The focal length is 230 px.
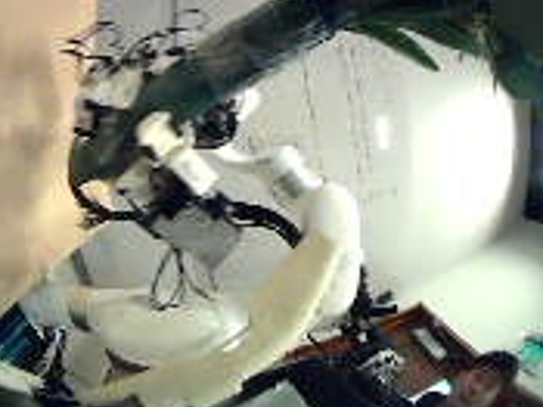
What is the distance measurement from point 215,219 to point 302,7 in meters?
0.16

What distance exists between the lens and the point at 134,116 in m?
0.13

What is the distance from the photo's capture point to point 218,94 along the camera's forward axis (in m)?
0.12

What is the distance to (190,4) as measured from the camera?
837 mm

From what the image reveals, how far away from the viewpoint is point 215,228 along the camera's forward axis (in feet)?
0.62

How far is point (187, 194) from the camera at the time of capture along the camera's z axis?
15.7 centimetres

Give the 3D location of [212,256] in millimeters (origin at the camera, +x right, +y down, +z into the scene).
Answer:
(-45, 43, 190)

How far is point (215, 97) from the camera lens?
0.395 feet

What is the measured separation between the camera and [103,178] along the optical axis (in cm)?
17.4

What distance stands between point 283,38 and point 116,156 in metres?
0.14

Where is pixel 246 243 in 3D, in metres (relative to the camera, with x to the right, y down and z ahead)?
(-0.120, 0.202, 1.218)

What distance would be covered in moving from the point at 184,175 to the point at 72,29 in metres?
0.67

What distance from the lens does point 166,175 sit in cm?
15.1

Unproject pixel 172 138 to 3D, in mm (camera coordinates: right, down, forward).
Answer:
(-62, -37, 137)

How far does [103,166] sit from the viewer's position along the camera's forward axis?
0.16 meters
